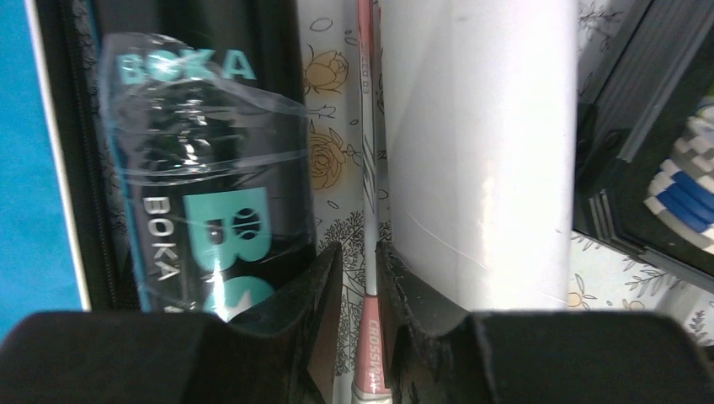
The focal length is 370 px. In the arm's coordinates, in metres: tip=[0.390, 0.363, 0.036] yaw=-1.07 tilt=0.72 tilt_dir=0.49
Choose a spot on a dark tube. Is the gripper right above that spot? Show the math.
Dark tube: at (202, 168)
Spot straight below the gripper: (358, 235)
Gap right in the picture: about -0.044 m
Gap up in the picture: about 0.037 m
Picture right, in the arm's axes = (cos(yaw), sin(yaw)) = (cos(-1.07), sin(-1.07)) = (0.480, -0.877)
Picture up, in the arm's axes = (-sin(yaw), cos(yaw)) = (0.877, 0.480)
Move = gap right * picture right + gap up * picture up = -0.044 * (0.480, -0.877) + 0.037 * (0.877, 0.480) = (0.011, 0.056) m
Goal = tip + move = (0.390, 0.363) + (0.011, 0.056) = (0.401, 0.419) m
Distance to move = sqrt(0.011^2 + 0.056^2) = 0.057 m
Lined up (within 0.02 m)? 0.057 >= 0.02, so no
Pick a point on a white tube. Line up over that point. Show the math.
White tube: at (480, 151)
Spot straight below the gripper: (358, 235)
Gap right in the picture: about 0.036 m
Gap up in the picture: about 0.041 m
Picture right, in the arm's axes = (cos(yaw), sin(yaw)) = (cos(-1.07), sin(-1.07)) = (0.480, -0.877)
Picture up, in the arm's axes = (-sin(yaw), cos(yaw)) = (0.877, 0.480)
Move = gap right * picture right + gap up * picture up = 0.036 * (0.480, -0.877) + 0.041 * (0.877, 0.480) = (0.053, -0.012) m
Goal = tip + move = (0.390, 0.363) + (0.053, -0.012) = (0.443, 0.351) m
Distance to move = sqrt(0.053^2 + (-0.012)^2) = 0.054 m
Lined up to begin with (within 0.02 m)? 0.054 >= 0.02, so no
